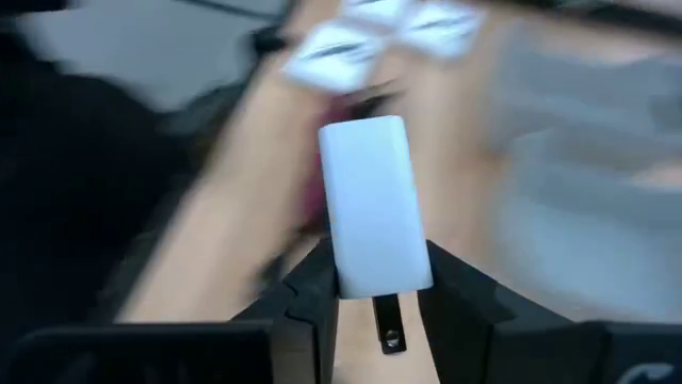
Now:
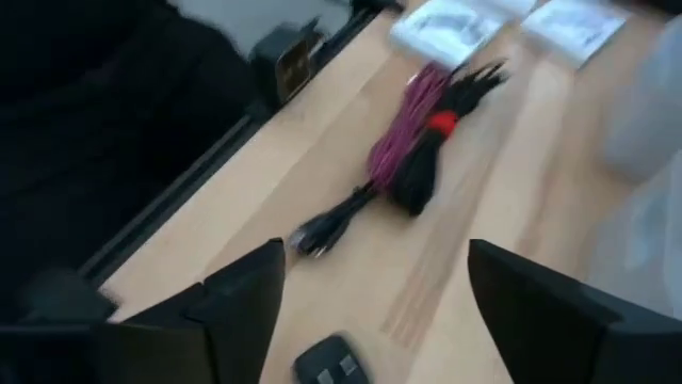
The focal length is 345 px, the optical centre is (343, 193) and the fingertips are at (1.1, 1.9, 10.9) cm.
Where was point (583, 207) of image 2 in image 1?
[475, 191]
